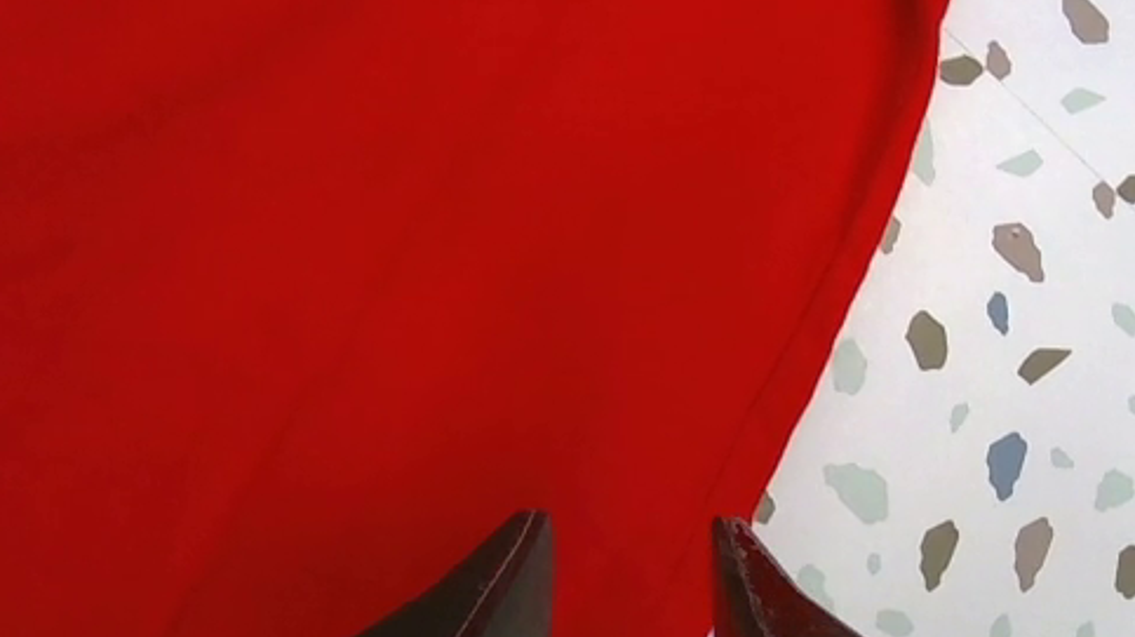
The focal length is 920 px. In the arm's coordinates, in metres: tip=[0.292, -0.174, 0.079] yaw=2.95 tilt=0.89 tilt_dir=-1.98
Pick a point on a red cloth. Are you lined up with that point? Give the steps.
Red cloth: pixel (386, 165)
Going straight down, the gripper lands at: (563, 492)
Offset right in the image ≈ -0.041 m
Offset up in the image ≈ 0.073 m
Image right, in the arm's axes = (cos(yaw), sin(yaw)) = (cos(2.95), sin(2.95)) = (-0.982, 0.190)
Image up, in the arm's axes = (-sin(yaw), cos(yaw)) = (-0.190, -0.982)
Move = offset right · image right + offset up · image up = -0.041 · (-0.982, 0.190) + 0.073 · (-0.190, -0.982) = (0.026, -0.079) m
Goal = tip + move = (0.292, -0.174) + (0.026, -0.079) = (0.318, -0.253) m
Distance to move = √(0.026² + (-0.079)²) = 0.083 m
Lined up (within 0.02 m)? 0.083 ≥ 0.02, so no
